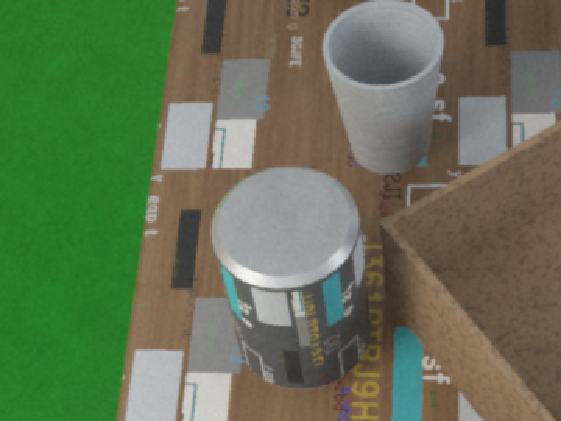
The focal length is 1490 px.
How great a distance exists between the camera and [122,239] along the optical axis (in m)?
2.009

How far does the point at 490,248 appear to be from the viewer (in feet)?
2.781

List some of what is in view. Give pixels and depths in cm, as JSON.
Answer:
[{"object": "cup", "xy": [382, 58], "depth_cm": 87.8}]

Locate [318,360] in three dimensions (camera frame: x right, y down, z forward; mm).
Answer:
(20, 79, 784)

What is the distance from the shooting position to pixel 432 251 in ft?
2.689

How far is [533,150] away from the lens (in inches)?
31.56

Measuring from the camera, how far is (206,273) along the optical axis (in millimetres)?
862

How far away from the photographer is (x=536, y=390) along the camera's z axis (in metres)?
0.793

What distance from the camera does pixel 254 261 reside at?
2.394 ft

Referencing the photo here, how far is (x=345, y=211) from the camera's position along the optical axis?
29.19 inches
